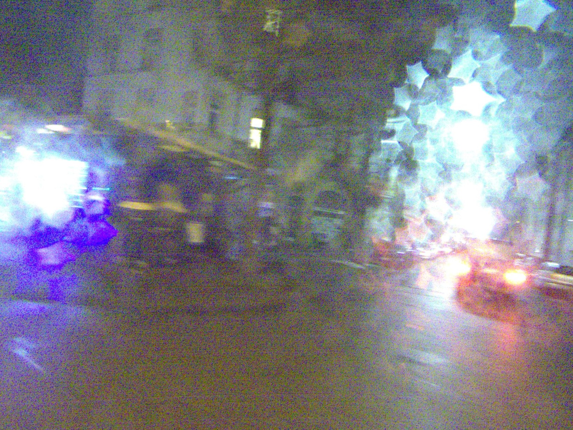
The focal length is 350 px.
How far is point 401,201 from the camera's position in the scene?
1495 inches

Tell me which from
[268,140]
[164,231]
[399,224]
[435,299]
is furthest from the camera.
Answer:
[399,224]

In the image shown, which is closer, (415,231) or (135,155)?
(135,155)

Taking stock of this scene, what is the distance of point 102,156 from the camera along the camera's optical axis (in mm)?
7966

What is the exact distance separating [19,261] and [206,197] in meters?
4.60

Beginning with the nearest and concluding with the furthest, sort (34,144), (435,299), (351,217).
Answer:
(34,144), (435,299), (351,217)

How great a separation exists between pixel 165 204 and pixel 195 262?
1.56 meters

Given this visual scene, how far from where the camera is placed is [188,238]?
8696mm

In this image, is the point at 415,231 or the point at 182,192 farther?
the point at 415,231

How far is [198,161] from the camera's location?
9727mm

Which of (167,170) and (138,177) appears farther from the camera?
(167,170)

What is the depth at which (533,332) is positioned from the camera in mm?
7286

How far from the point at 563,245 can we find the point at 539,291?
71.9ft

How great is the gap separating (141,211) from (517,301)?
1201 centimetres

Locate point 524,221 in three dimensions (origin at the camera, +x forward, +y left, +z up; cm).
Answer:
(6168, -4245, -119)

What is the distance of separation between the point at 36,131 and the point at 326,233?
62.5 ft

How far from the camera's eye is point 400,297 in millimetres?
9234

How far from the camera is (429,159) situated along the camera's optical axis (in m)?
13.4

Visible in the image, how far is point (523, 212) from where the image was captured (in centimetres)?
6915

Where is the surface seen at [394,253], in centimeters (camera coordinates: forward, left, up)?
(1804, -556, -191)

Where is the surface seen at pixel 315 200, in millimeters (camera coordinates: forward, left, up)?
(24482, -2018, 936)

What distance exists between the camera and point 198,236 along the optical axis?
8929 mm

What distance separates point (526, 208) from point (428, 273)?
54.2 metres
